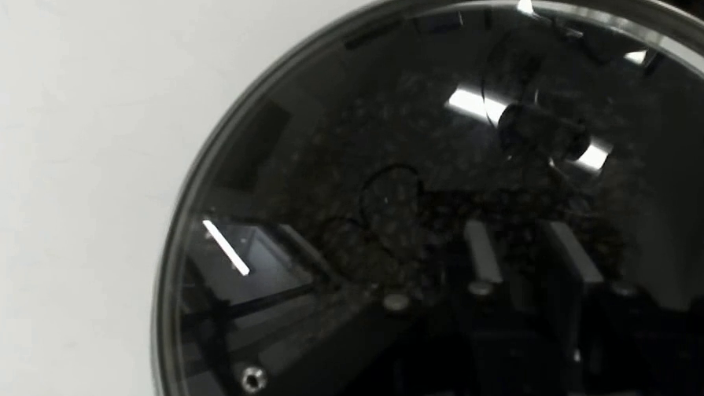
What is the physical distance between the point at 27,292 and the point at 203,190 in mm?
181

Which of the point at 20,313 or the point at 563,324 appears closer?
the point at 563,324

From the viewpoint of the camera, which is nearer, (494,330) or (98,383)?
(494,330)

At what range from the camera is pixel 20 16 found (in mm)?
344

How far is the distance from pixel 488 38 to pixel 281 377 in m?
0.169

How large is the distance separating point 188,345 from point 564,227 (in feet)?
0.503

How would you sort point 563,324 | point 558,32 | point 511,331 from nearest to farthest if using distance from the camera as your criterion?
1. point 511,331
2. point 563,324
3. point 558,32

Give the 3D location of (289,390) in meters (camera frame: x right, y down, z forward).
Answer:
(-0.010, 0.032, 0.098)

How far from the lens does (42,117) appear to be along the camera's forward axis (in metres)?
0.344

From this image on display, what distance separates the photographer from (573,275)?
0.452 ft

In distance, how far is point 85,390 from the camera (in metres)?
0.348

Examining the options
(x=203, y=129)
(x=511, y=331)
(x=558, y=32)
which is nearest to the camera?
(x=511, y=331)

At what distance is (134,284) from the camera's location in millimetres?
342

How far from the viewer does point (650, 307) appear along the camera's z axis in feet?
0.386

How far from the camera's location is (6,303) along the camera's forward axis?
1.153 ft

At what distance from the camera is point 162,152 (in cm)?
33.6

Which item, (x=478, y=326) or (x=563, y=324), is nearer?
(x=478, y=326)

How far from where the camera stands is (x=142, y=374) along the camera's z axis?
0.343 m

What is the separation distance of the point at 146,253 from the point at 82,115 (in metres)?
0.085

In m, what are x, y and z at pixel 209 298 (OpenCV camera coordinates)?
(-0.056, 0.040, 0.237)

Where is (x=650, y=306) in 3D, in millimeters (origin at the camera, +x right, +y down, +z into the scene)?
(64, 23, 117)

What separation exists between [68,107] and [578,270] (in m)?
0.304

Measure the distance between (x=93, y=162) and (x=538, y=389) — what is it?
1.017 ft
